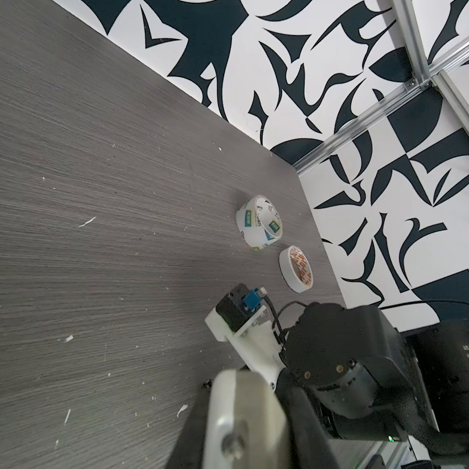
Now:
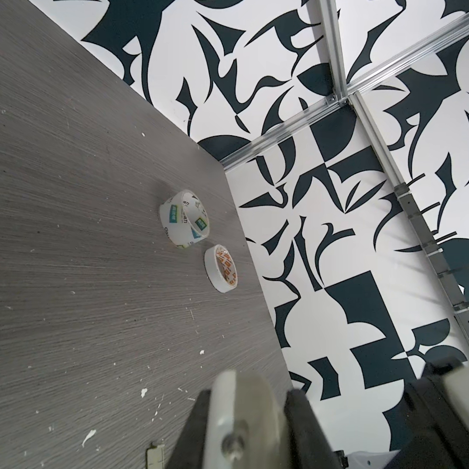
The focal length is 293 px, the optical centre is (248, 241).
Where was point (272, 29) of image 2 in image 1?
[339, 26]
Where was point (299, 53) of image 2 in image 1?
[369, 43]
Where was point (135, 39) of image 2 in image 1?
[210, 66]
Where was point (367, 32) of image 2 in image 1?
[450, 3]
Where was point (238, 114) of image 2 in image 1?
[309, 116]
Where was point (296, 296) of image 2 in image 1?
[379, 298]
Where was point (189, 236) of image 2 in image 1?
[264, 238]
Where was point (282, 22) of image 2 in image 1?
[349, 17]
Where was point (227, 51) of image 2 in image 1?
[293, 58]
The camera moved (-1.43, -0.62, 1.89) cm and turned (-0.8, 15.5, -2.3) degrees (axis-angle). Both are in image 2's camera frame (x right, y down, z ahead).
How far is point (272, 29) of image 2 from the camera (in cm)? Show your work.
Match in image 1: (339, 26)
Lens distortion: small, but non-square pixels can throw off triangulation
Estimated depth ≈ 62.9 cm
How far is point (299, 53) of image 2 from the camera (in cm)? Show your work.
Match in image 1: (369, 43)
Lens distortion: small, but non-square pixels can throw off triangulation
Estimated depth ≈ 70.4 cm
